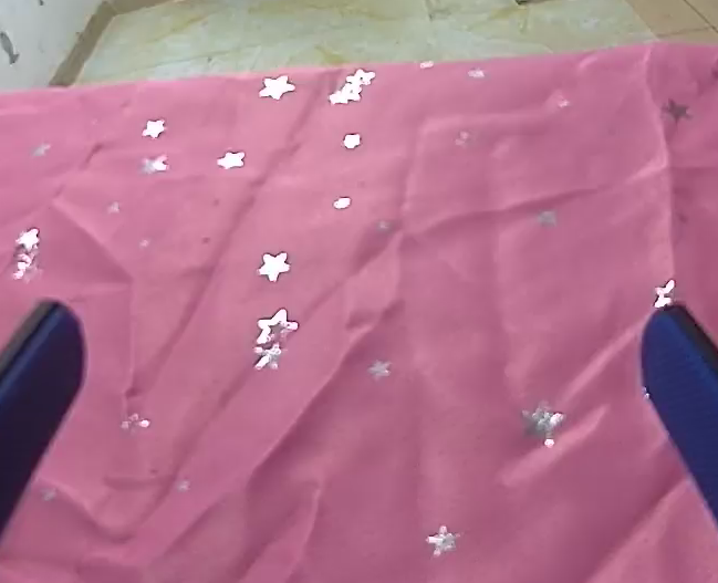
What's the camera's distance to the spot at (x=233, y=581)?
[A] 37 mm [B] 77 mm [C] 157 mm
C
Which is the more distant of the spot at (x=299, y=433) and the spot at (x=583, y=159)?
[A] the spot at (x=583, y=159) [B] the spot at (x=299, y=433)
A
The spot at (x=460, y=503) and the spot at (x=63, y=133): distance?
[A] 406 mm [B] 626 mm [C] 264 mm [D] 964 mm
C
What's the distance from my viewpoint to the spot at (x=336, y=82)?
[A] 100 mm [B] 300 mm [C] 173 mm [D] 58 mm
B
I want to know how far the spot at (x=460, y=503) is from the camera.
[A] 163 mm [B] 333 mm
A
Looking at this photo, what's the depth of the spot at (x=643, y=90)?
[A] 386 mm [B] 252 mm
B
Compute the depth of the spot at (x=63, y=133) in camera coordinates.
[A] 315 mm [B] 145 mm
A
